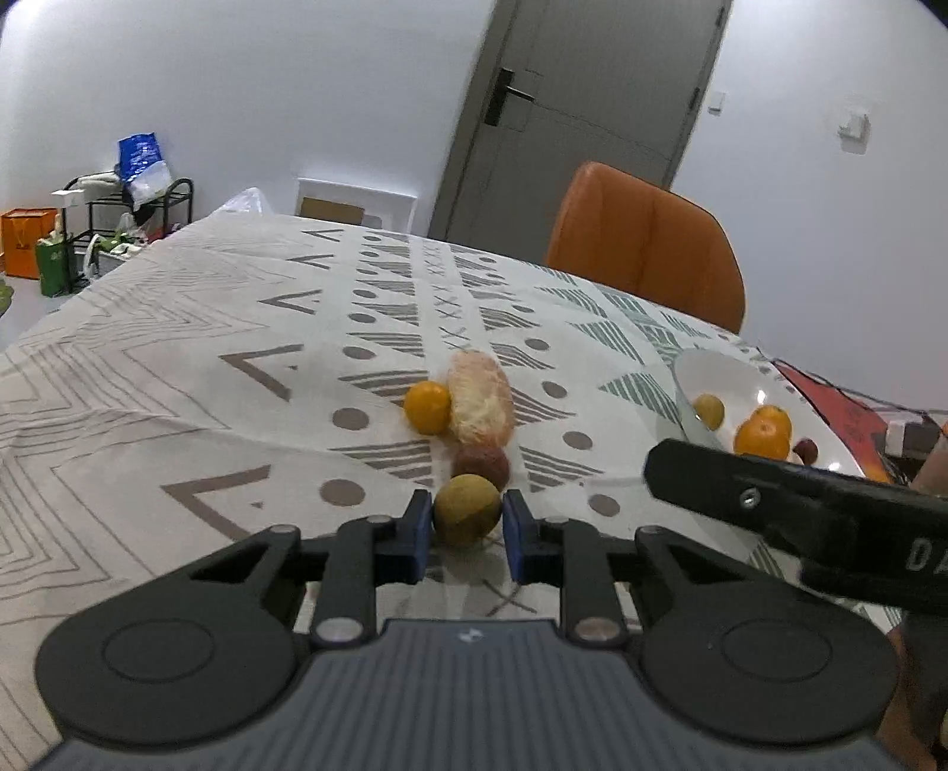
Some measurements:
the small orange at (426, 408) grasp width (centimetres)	2
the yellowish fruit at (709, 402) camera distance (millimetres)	277
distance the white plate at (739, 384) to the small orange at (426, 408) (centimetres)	28
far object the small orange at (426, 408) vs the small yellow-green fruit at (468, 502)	small orange
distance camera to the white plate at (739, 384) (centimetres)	32
